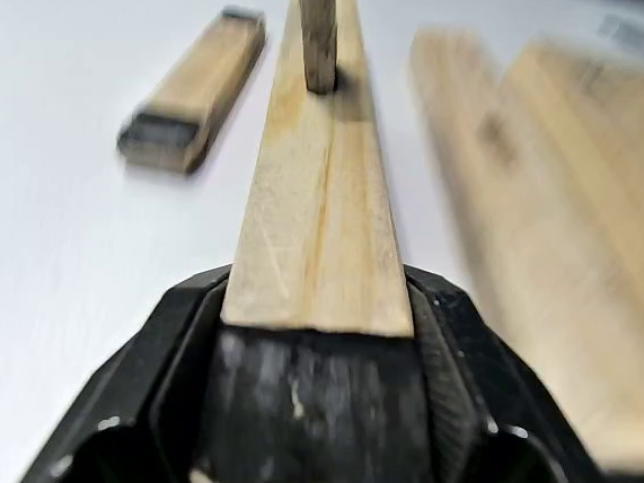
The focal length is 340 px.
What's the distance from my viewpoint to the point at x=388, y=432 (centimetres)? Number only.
6.0

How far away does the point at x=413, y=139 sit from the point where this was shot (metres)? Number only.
0.196

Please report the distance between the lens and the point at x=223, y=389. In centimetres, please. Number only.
6.4

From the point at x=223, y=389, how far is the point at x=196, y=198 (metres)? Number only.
0.094

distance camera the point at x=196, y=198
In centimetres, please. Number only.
14.1

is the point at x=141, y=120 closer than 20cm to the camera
Yes.

